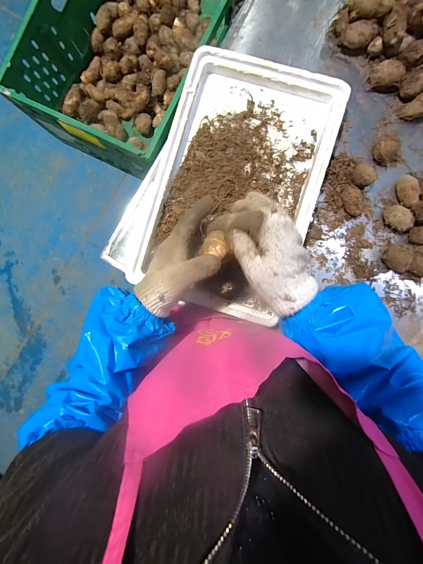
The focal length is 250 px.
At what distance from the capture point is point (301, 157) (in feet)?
1.57

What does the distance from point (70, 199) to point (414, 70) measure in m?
1.37

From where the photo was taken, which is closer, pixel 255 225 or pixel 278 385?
pixel 278 385

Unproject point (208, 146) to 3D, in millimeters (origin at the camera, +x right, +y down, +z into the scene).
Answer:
(-6, -262, 472)

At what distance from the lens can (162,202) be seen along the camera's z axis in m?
0.47

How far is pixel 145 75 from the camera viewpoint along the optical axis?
2.123 ft

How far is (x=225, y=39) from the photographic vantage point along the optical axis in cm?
49.0

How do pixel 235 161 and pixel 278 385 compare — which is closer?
pixel 278 385

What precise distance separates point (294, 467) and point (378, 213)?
19.05 inches

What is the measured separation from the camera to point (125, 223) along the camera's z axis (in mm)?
510

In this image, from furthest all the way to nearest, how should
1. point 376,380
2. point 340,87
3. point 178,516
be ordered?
point 340,87 > point 376,380 > point 178,516

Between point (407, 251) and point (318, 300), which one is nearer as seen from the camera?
point (318, 300)

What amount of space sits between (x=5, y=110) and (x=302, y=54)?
1.52 meters

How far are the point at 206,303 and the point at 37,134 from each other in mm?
1404

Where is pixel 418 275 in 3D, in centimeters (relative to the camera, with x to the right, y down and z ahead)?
(37.8, -1.4, 46.8)

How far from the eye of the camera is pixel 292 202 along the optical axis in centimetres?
48.2

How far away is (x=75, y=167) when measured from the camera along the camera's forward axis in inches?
48.32

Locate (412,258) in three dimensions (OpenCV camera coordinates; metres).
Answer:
(0.360, -0.045, 0.458)

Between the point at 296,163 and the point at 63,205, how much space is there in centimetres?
124.4

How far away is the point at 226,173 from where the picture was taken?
1.548 ft

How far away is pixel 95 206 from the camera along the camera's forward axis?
127.6cm

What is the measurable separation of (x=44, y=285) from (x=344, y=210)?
136.4 centimetres

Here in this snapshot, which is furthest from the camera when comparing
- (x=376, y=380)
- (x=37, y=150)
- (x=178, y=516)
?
(x=37, y=150)
